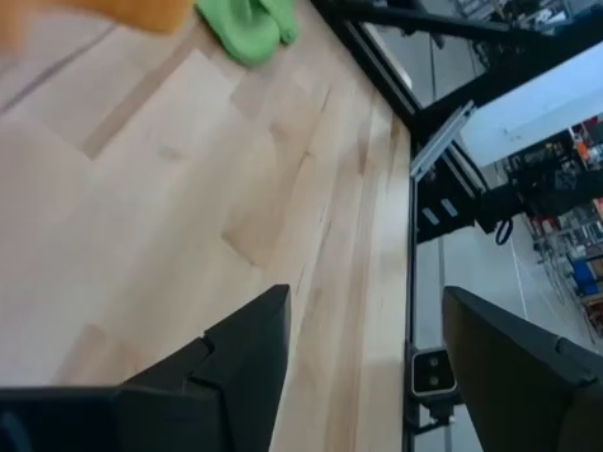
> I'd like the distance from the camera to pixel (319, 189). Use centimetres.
I'd say 40.2cm.
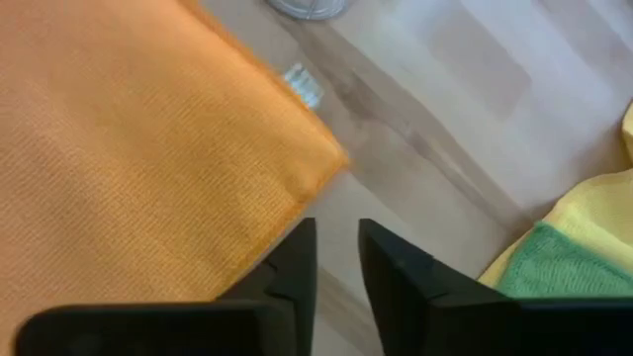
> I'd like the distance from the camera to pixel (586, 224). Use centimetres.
I'd say 18.7cm.
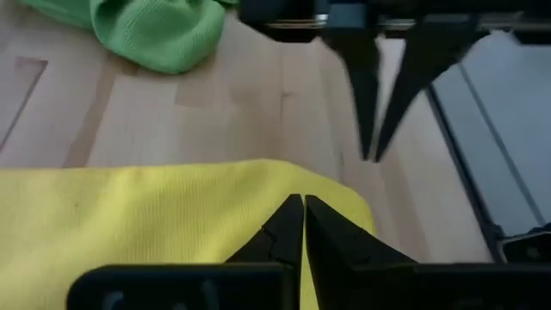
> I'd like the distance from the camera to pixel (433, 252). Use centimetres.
I'd say 21.8cm.
